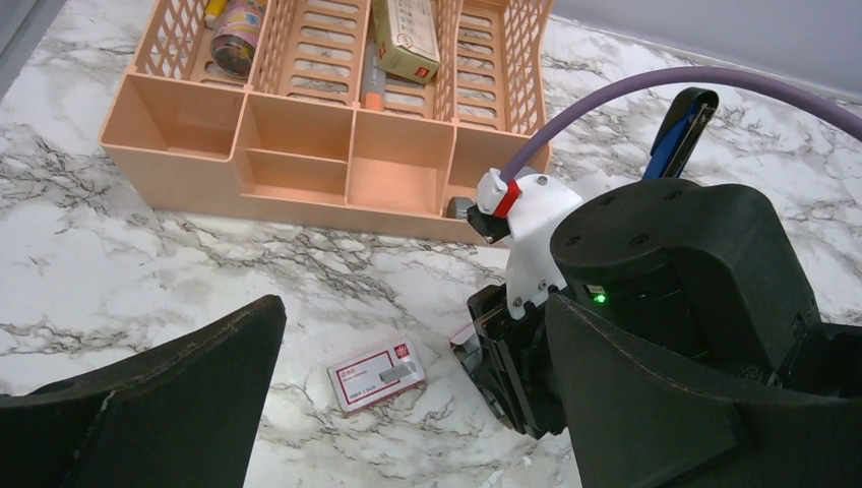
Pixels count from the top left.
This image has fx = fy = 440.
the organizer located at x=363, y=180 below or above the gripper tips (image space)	above
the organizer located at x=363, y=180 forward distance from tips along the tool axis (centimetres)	21.8
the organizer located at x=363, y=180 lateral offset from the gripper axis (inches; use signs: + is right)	-2.2
